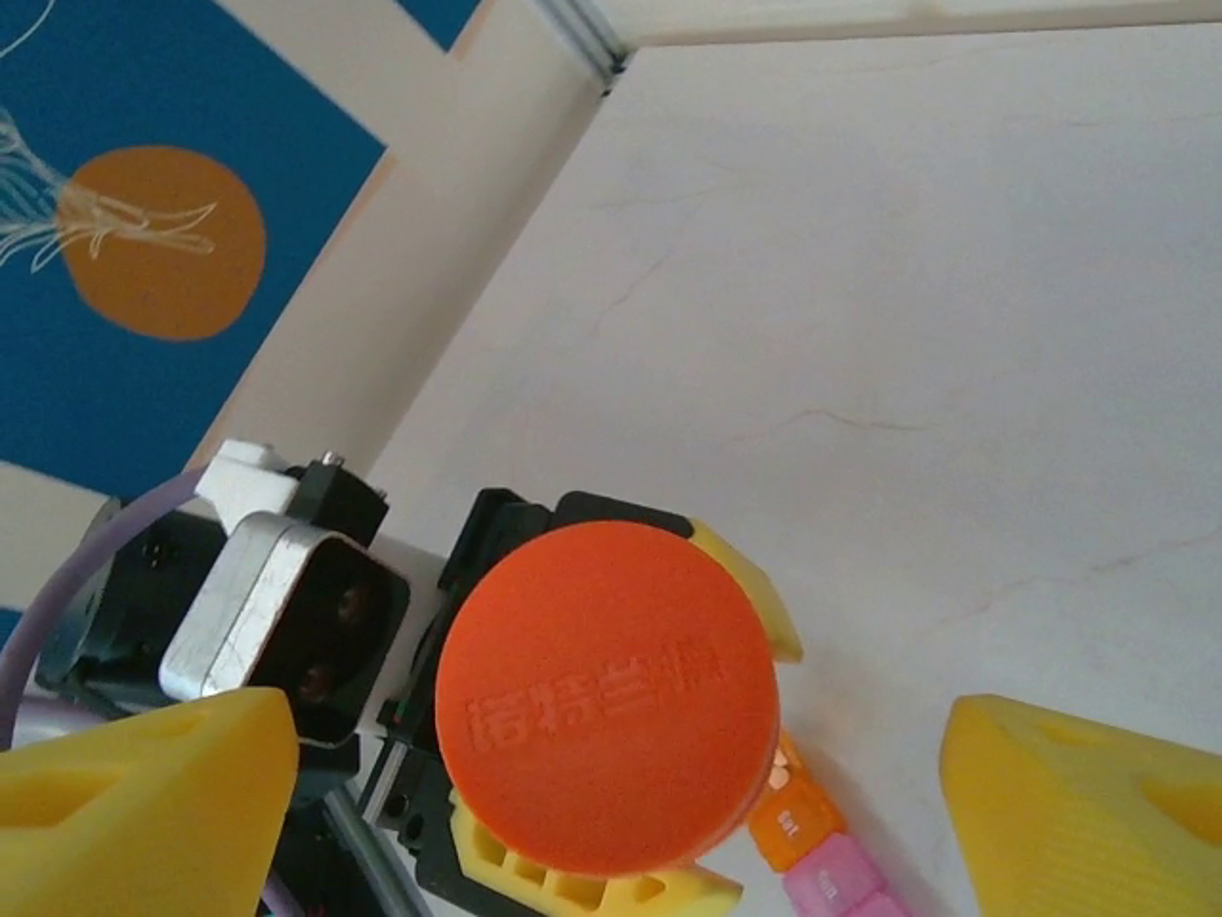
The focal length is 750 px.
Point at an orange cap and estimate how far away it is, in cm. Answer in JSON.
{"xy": [608, 707], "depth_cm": 10.3}
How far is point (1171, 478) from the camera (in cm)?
34.2
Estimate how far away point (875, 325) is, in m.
0.469
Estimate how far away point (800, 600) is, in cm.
42.6
